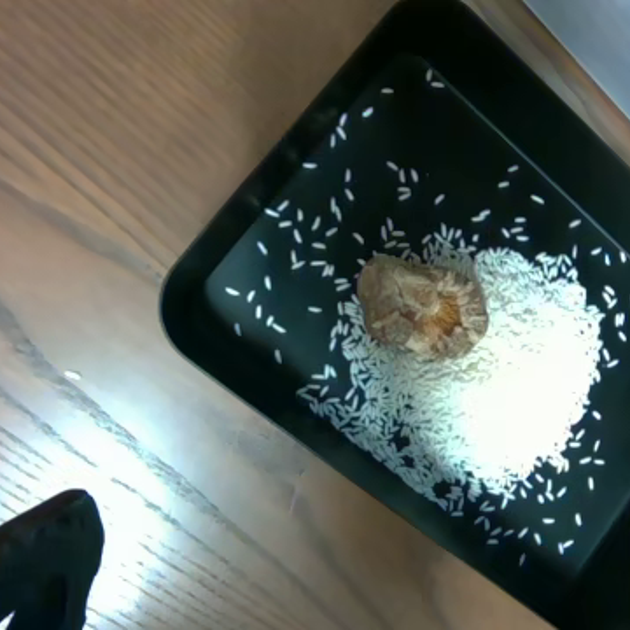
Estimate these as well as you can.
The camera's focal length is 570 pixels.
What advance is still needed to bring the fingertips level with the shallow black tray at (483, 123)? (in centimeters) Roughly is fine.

around 22 centimeters

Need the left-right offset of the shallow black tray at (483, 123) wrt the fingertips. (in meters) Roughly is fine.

0.06 meters to the right

